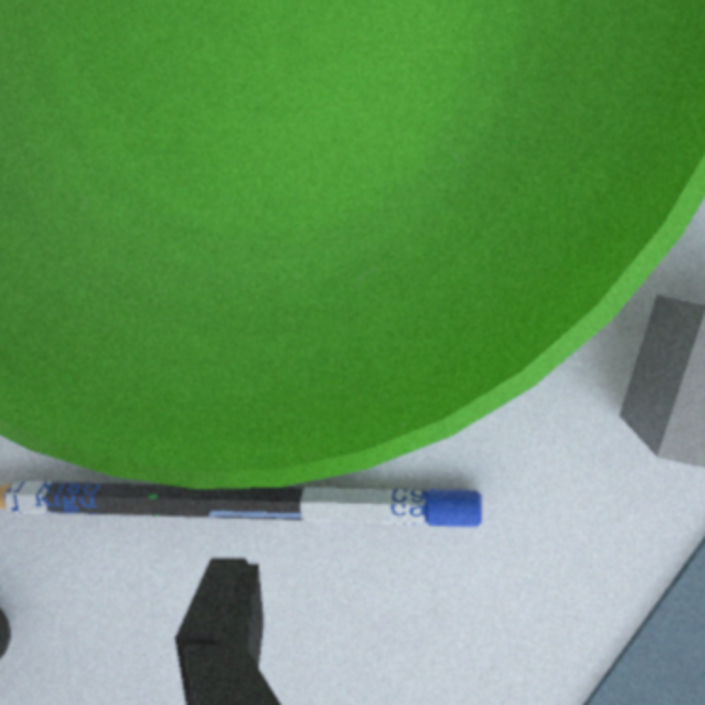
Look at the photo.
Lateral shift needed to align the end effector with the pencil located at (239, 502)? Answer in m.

Right: 0.015 m

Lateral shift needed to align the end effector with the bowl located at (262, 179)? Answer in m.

Right: 0.024 m

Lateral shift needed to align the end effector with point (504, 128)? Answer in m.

Right: 0.070 m

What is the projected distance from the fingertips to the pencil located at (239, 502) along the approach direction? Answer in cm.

3.6 cm

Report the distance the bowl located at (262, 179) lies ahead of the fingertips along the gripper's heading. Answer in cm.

4.8 cm

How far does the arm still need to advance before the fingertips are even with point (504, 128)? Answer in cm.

3.7 cm

